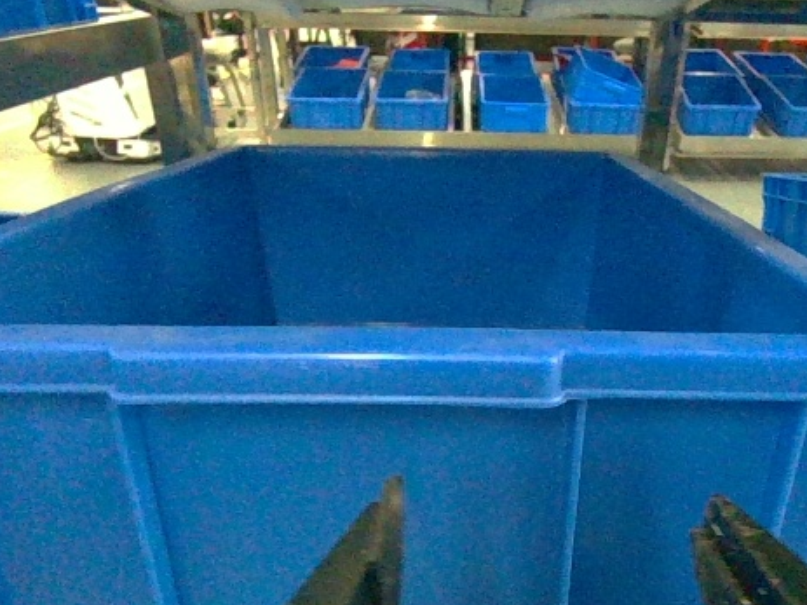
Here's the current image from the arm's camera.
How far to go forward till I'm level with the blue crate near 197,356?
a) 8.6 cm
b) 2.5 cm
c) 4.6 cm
a
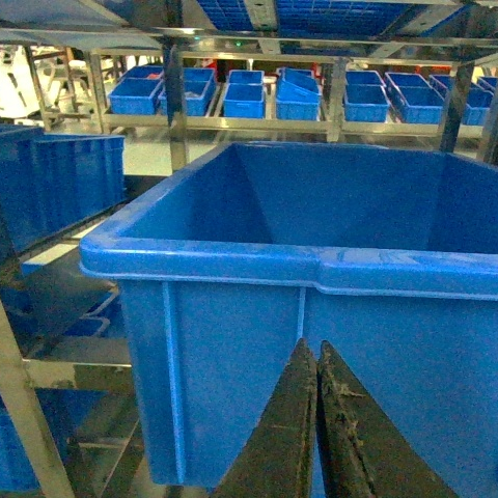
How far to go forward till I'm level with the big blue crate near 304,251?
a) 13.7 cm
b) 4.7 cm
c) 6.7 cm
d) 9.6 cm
d
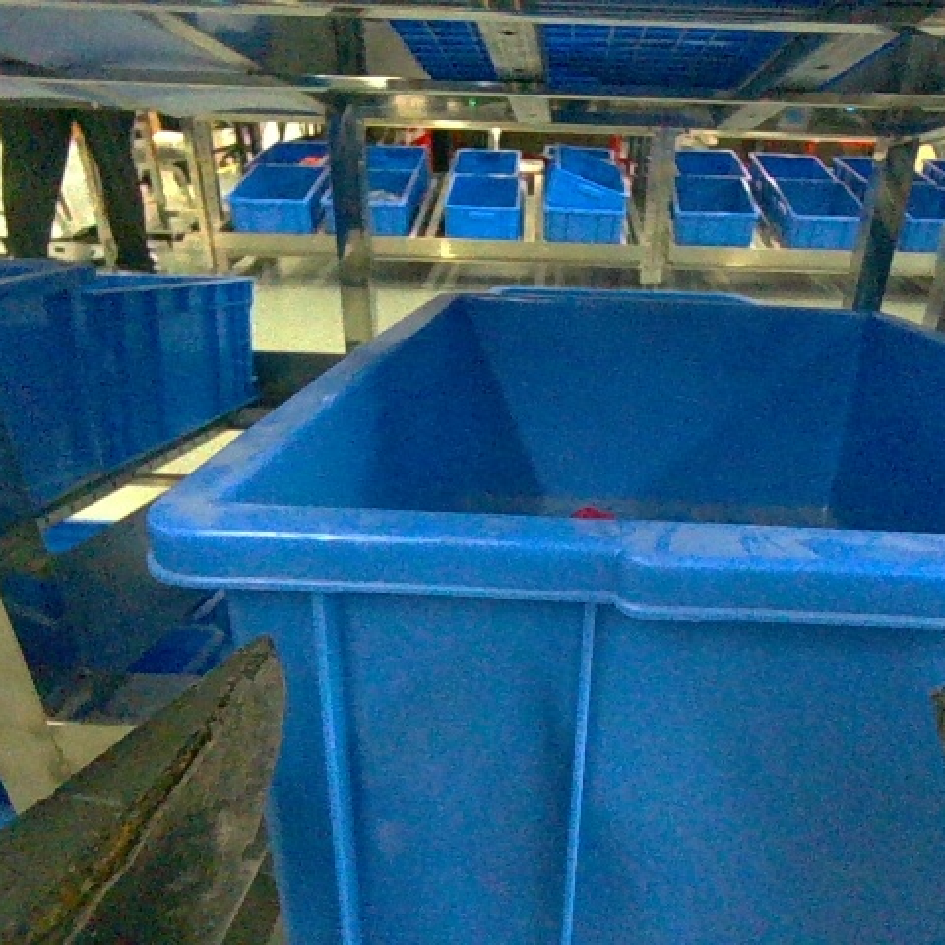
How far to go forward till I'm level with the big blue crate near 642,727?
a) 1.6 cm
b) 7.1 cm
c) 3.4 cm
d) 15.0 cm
b
